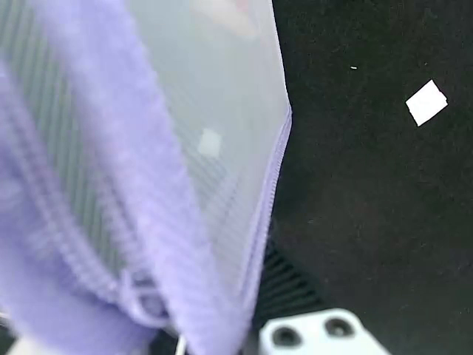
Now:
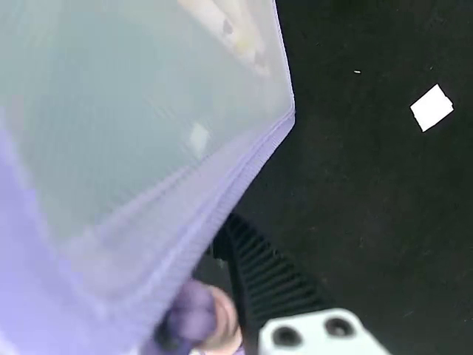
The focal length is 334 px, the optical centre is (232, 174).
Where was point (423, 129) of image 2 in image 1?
[419, 124]
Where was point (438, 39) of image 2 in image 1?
[432, 35]
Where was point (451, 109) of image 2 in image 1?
[446, 104]
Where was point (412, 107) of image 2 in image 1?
[407, 102]
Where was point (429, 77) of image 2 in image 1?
[424, 72]
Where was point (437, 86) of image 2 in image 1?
[431, 81]
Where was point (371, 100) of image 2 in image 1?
[367, 95]
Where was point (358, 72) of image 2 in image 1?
[354, 68]
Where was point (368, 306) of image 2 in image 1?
[366, 298]
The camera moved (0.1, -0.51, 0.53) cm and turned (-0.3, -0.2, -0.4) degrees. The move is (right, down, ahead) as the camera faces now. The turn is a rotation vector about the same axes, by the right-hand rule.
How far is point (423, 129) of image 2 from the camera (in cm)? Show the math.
Match in image 1: (419, 124)
Lens distortion: small
With the camera's turn undone = (419, 124) rotated by (0.3, 0.2, 0.4) degrees = (421, 123)
Disparity in y = 123 - 129 = -6 px, too small to triangulate
Depth by eye: about 23.5 cm
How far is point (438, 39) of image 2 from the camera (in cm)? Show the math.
Match in image 1: (432, 35)
Lens distortion: small
With the camera's turn undone = (432, 35) rotated by (0.3, 0.2, 0.4) degrees = (435, 34)
Disparity in y = 34 - 39 = -5 px, too small to triangulate
Depth by eye: about 21.9 cm
